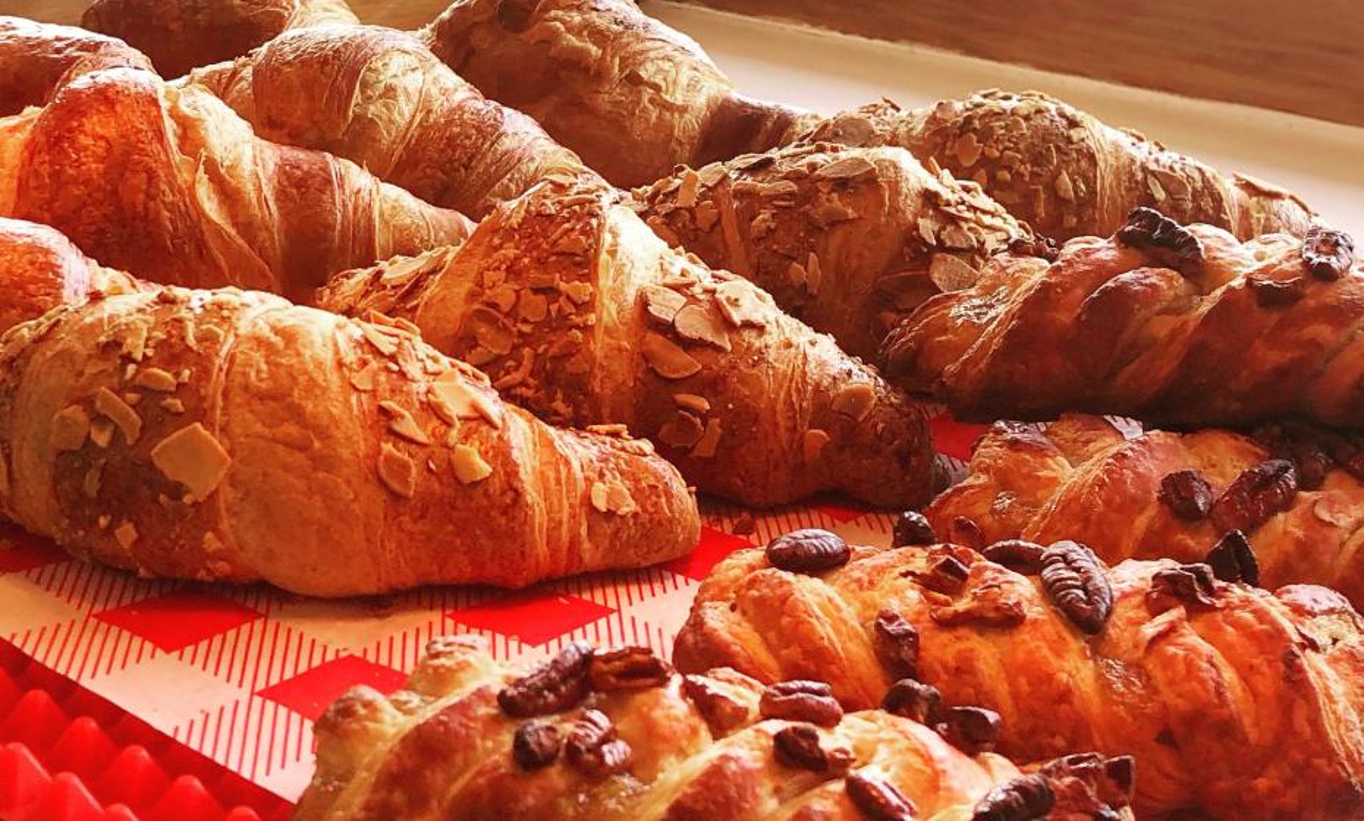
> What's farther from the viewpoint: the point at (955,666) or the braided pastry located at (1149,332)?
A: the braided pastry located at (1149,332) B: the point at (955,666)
A: the braided pastry located at (1149,332)
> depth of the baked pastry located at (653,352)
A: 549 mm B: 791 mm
A: 549 mm
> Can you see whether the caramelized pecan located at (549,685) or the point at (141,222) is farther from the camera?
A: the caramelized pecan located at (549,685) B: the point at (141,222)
B: the point at (141,222)
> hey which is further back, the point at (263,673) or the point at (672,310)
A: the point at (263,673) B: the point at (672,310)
B: the point at (672,310)
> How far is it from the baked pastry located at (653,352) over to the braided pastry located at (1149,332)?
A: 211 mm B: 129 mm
B: 129 mm
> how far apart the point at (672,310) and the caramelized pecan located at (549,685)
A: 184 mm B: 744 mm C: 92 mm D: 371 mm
A: 184 mm
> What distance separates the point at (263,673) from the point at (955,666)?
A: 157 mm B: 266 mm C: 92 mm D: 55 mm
A: 157 mm
